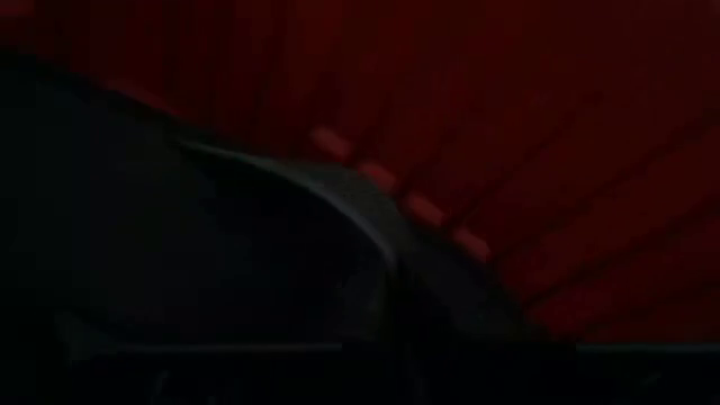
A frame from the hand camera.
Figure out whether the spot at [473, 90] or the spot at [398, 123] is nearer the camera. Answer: In the comparison between the spot at [398, 123] and the spot at [473, 90], the closer to the camera is the spot at [473, 90].
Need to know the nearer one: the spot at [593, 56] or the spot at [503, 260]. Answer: In the comparison between the spot at [593, 56] and the spot at [503, 260], the closer to the camera is the spot at [593, 56].
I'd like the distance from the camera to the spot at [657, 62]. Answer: In camera coordinates, the spot at [657, 62] has a depth of 12.2 cm.
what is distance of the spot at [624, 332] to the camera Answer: From the lens, the spot at [624, 332] is about 18.6 cm away.
